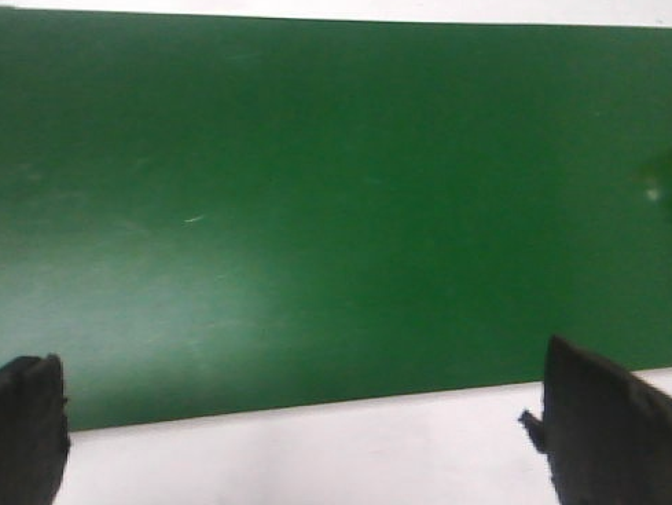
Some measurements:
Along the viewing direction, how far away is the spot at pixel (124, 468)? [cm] 27.5
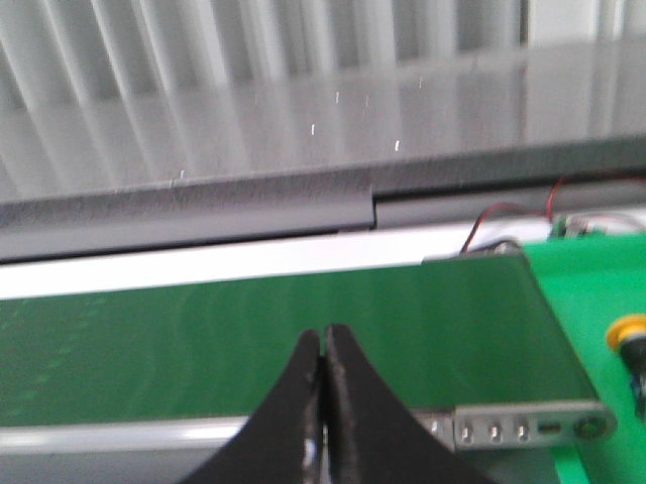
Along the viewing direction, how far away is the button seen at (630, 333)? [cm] 32.1
